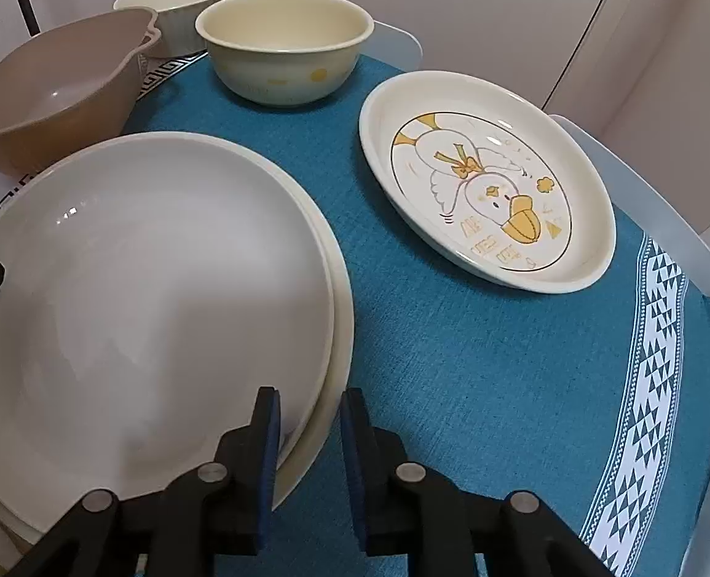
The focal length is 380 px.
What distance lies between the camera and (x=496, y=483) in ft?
0.504

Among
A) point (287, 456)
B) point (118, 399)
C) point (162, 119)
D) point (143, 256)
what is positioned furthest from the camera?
point (162, 119)

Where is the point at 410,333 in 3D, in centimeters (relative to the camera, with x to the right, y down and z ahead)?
(2.7, 2.1, 18.1)

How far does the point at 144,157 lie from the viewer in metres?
0.157

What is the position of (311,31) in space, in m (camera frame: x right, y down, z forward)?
(-0.028, -0.205, 0.250)

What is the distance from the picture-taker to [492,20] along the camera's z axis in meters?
0.922

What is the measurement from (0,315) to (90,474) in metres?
0.088

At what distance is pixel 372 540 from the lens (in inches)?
2.47

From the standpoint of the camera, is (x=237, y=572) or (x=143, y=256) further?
(x=143, y=256)

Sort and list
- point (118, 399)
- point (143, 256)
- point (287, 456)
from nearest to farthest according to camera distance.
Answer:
point (287, 456), point (118, 399), point (143, 256)

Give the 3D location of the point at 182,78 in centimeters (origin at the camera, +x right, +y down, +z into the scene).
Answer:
(-13.4, -17.4, 25.0)

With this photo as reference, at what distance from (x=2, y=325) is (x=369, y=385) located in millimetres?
179

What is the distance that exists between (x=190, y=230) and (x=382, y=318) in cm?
10.1

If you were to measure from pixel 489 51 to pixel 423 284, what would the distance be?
1.212m

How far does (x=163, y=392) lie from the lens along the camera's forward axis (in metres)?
0.141

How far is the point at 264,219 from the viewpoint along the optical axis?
0.157 m

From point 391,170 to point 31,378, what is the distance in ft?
0.737

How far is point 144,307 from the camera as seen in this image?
154 mm

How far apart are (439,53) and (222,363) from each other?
4.422ft

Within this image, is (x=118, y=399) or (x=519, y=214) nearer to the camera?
(x=118, y=399)

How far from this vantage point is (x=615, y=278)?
229 millimetres

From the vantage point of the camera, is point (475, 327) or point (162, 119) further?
point (162, 119)

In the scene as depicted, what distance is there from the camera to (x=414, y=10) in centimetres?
102.8
